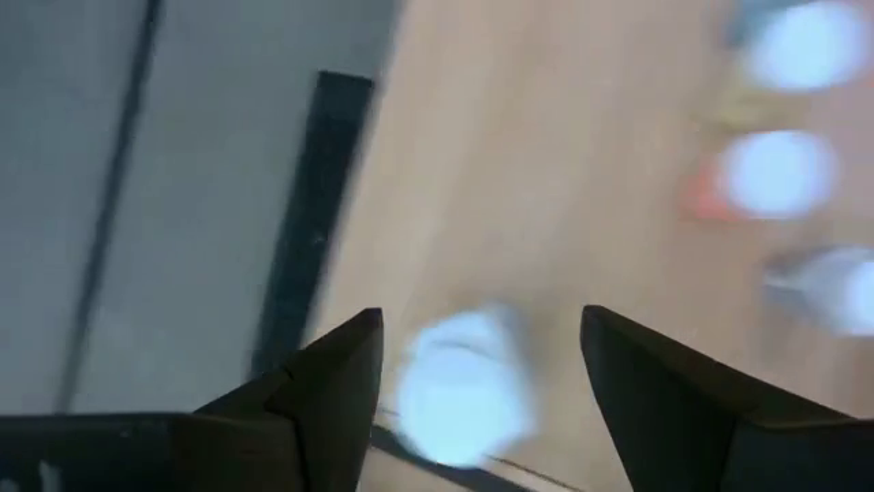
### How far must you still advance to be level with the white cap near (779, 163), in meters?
0.038

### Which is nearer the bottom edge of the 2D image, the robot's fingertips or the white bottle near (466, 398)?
the white bottle near (466, 398)

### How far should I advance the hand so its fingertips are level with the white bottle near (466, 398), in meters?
0.016

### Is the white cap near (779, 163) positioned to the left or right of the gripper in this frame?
right

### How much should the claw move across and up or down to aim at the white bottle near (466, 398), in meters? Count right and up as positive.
(-0.003, -0.034)

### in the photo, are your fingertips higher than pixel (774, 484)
yes

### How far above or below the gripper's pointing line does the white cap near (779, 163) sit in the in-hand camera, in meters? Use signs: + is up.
0.035

